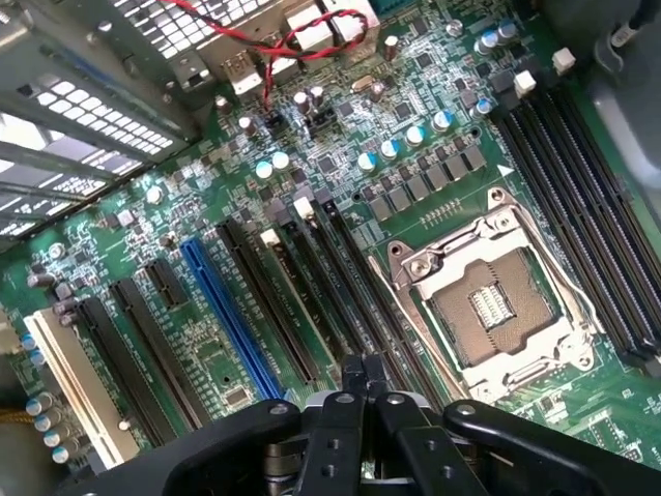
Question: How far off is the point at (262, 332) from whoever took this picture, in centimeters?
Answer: Its depth is about 20.5 cm.

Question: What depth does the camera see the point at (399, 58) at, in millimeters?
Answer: Roughly 201 mm from the viewpoint.

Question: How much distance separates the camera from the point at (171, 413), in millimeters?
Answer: Depth: 206 mm.

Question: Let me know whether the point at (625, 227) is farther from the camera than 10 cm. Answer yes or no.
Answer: yes

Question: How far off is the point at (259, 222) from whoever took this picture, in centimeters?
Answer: That's 20.4 cm.

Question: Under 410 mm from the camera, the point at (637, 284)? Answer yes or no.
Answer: yes

